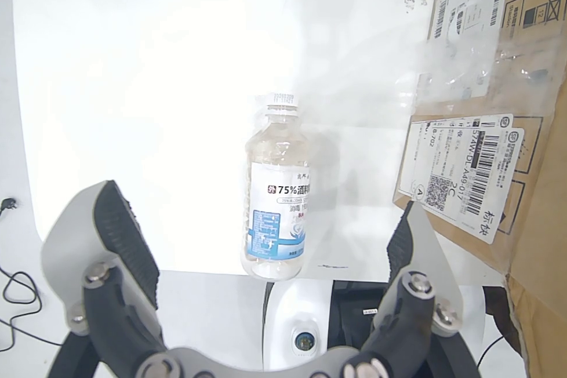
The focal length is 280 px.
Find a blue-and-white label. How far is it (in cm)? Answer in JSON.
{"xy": [278, 193], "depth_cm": 25.0}
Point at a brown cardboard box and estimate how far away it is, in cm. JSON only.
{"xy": [562, 231], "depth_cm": 12.1}
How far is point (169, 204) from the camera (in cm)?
31.8
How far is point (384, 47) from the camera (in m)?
0.28
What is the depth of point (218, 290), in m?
1.05
